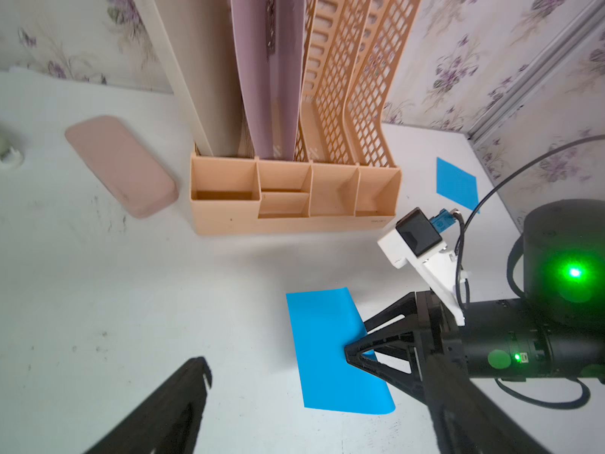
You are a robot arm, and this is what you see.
How far away does pixel x=24, y=365 sit from the point where this was shot (metres)?
0.282
Quick one: depth of pixel x=448, y=393 (metres)?
0.076
how far away is pixel x=582, y=352 from the camera in this shot
In metres, please.
0.161
Pick the farther one: pixel x=215, y=354 or pixel x=355, y=146.
pixel x=355, y=146
Along the viewing direction, how far away is pixel x=241, y=364 (metres)?
0.327
How far back from the lens is pixel x=210, y=380 (metres)?
0.305
Distance of pixel x=215, y=354 relative to pixel x=241, y=364 (metres)?
0.034
